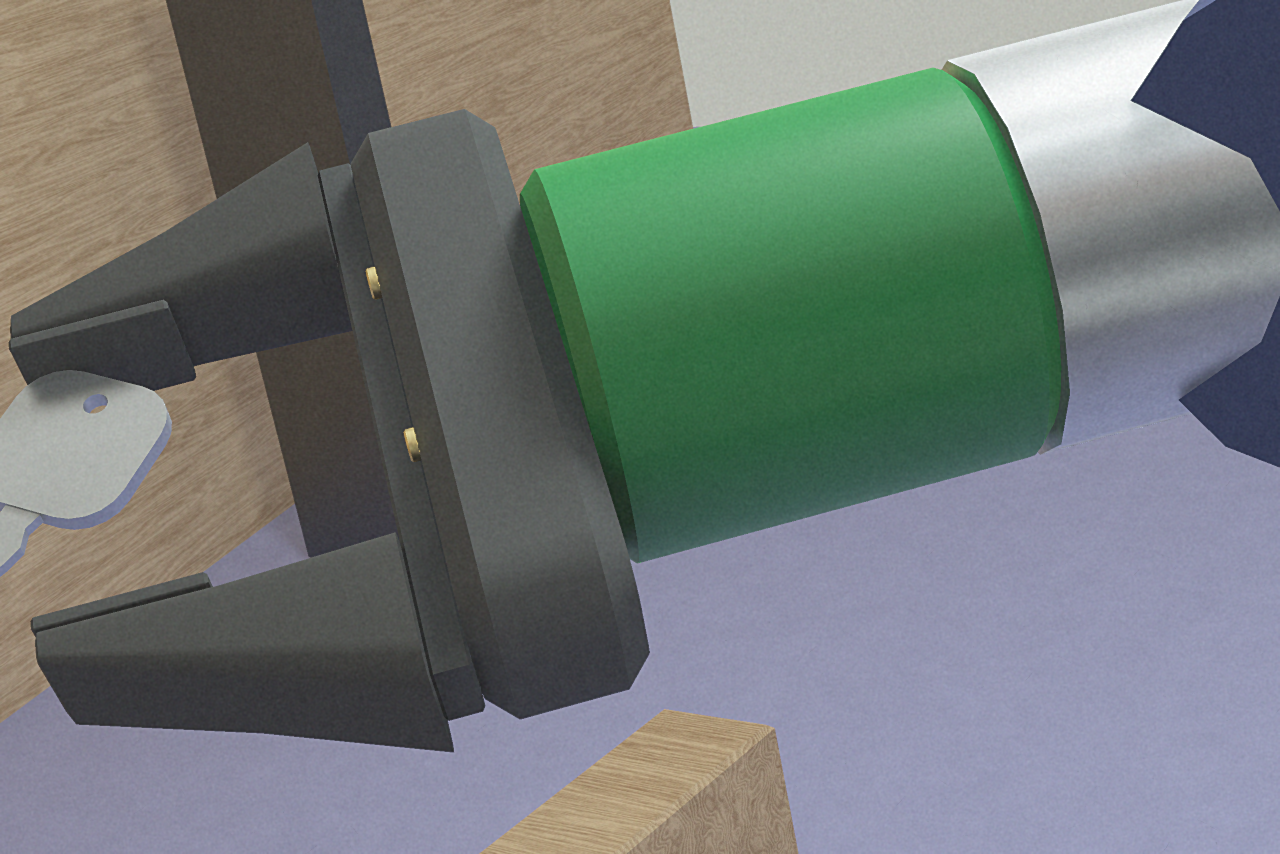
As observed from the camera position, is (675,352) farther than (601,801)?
No

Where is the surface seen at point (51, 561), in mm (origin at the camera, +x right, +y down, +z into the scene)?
(-824, 188, 2993)

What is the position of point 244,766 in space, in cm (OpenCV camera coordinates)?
(-48.2, 41.4, 260.7)

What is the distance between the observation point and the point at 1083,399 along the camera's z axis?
317 millimetres

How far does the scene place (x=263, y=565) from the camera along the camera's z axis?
3.284 metres

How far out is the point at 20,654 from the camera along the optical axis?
2.928 meters

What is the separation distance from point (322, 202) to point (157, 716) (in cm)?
9.2

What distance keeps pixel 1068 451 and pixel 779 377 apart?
2849 millimetres

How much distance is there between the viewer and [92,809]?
2.573 m

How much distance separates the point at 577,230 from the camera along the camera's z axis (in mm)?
307

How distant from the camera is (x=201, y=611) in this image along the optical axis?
0.977 ft

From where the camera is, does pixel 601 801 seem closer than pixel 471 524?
No

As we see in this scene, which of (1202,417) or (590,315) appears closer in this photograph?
(590,315)

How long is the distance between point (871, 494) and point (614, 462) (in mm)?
44

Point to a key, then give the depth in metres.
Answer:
[74, 454], 0.330 metres

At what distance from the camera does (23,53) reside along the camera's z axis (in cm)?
298.8

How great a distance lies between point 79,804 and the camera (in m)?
2.594
